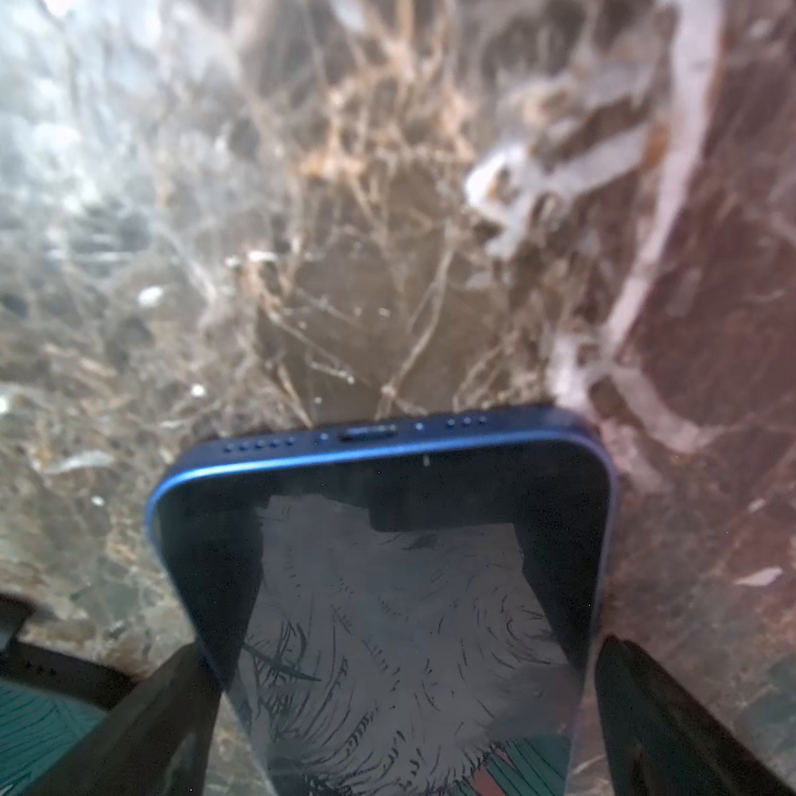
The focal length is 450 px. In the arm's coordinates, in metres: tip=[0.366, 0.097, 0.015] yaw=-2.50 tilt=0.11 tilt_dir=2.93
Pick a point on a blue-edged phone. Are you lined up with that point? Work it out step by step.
Blue-edged phone: at (393, 534)
Where the gripper would land: (405, 662)
Error right in the picture: about -0.003 m
Error up in the picture: about 0.040 m
Picture right, in the arm's axes = (cos(yaw), sin(yaw)) = (cos(-2.50), sin(-2.50)) = (-0.801, -0.598)
Picture up, in the arm's axes = (-sin(yaw), cos(yaw)) = (0.598, -0.801)
Move = error right * picture right + error up * picture up = -0.003 * (-0.801, -0.598) + 0.040 * (0.598, -0.801) = (0.026, -0.030) m
New position = tip + move = (0.366, 0.097) + (0.026, -0.030) = (0.392, 0.067) m
Distance to move = sqrt(0.026^2 + (-0.030)^2) = 0.040 m
Lined up (within 0.02 m)? 0.040 >= 0.02, so no
